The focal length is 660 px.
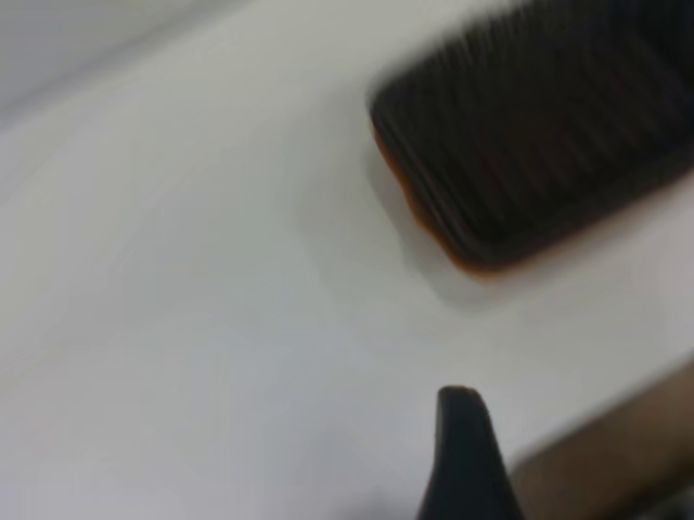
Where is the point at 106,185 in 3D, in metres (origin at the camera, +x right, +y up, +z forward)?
(-0.249, 0.083, 0.674)

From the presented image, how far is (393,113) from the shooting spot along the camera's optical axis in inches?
21.79

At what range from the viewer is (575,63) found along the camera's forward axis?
0.56 meters

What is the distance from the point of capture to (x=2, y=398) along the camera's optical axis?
2.027 ft

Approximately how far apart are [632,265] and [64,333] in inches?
20.68

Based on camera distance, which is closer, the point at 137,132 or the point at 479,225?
the point at 479,225

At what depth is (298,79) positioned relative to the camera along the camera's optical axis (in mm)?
689

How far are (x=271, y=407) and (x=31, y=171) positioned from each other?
1.153 feet

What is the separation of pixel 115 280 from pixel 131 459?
6.69 inches

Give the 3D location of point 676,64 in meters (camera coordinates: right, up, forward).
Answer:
(0.266, 0.169, 0.555)

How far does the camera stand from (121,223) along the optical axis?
0.66 metres

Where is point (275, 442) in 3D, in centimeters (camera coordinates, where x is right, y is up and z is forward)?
(-6.9, -15.4, 58.5)

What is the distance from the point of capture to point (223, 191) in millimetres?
661

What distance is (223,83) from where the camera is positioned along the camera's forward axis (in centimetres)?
69.5

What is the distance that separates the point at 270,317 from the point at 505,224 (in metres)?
0.23

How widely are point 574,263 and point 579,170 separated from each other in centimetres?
10.4

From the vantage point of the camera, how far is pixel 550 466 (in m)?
0.56

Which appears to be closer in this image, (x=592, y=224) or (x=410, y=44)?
(x=592, y=224)

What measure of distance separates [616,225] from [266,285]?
327mm

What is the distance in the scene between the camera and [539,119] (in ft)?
1.81

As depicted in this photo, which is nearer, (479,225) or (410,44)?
(479,225)
